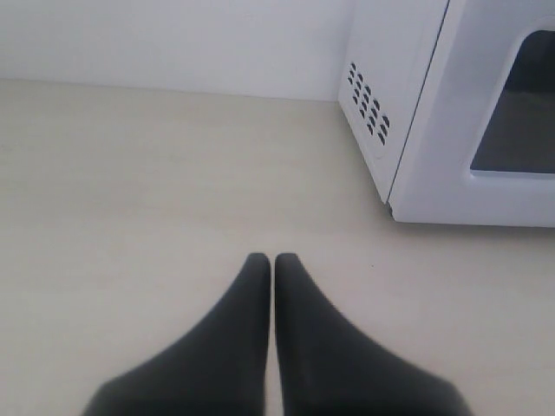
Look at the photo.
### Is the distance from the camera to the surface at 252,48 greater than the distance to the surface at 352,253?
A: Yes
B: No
A

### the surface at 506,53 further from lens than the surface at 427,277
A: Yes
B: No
B

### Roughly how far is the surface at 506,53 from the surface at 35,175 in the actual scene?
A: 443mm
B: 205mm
A

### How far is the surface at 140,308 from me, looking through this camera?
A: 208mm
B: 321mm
B

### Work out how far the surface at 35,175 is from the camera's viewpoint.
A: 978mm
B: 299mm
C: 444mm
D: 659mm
C

